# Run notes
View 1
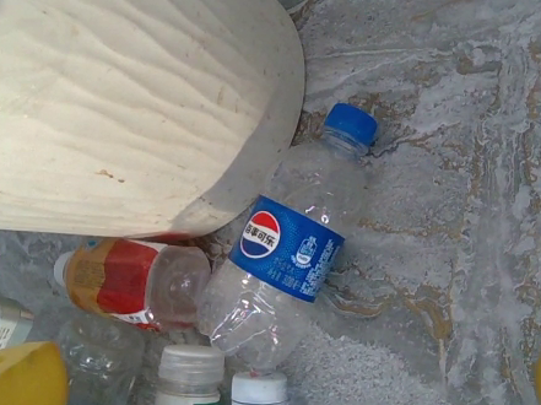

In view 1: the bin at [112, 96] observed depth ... 8.0 inches
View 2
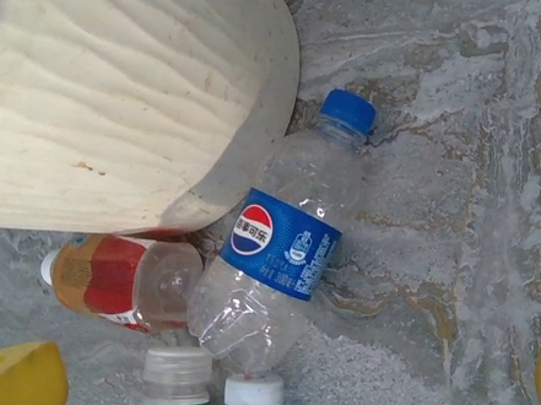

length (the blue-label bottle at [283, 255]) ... 6.0 inches
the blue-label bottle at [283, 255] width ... 2.1 inches
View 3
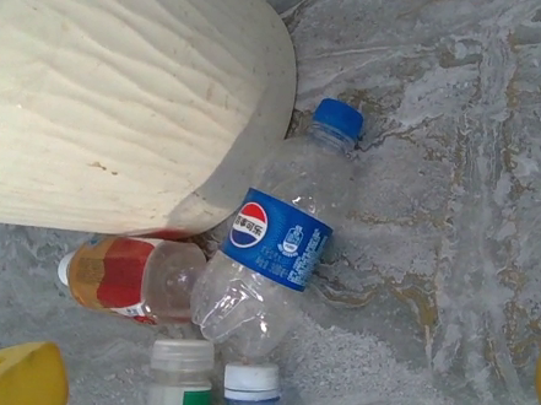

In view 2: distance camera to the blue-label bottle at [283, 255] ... 9.4 inches
